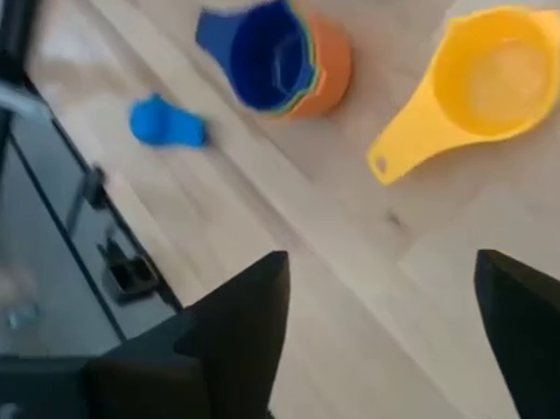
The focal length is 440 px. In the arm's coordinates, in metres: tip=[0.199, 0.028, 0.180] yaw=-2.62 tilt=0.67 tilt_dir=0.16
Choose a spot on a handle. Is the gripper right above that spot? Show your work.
Handle: pixel (422, 134)
Going straight down, the gripper lands at: (546, 188)
Gap right in the image: about -0.064 m
Gap up in the image: about 0.032 m
Image right, in the arm's axes = (cos(yaw), sin(yaw)) = (cos(-2.62), sin(-2.62)) = (-0.867, -0.498)
Image up, in the arm's axes = (-sin(yaw), cos(yaw)) = (0.498, -0.867)
Move = gap right * image right + gap up * image up = -0.064 * (-0.867, -0.498) + 0.032 * (0.498, -0.867) = (0.071, 0.004) m
New position = tip + move = (0.199, 0.028) + (0.071, 0.004) = (0.270, 0.032) m
Distance to move = sqrt(0.071^2 + 0.004^2) = 0.071 m
Lined up (within 0.02 m)? 0.071 >= 0.02, so no
